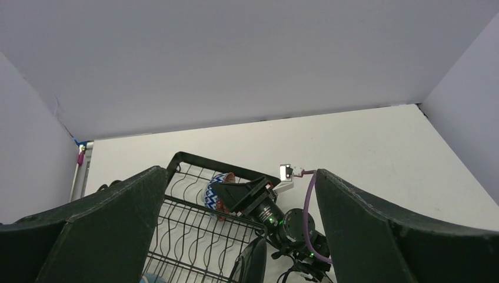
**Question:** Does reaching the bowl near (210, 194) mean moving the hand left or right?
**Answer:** left

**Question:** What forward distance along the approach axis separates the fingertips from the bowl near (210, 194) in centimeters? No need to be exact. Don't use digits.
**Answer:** nineteen centimetres

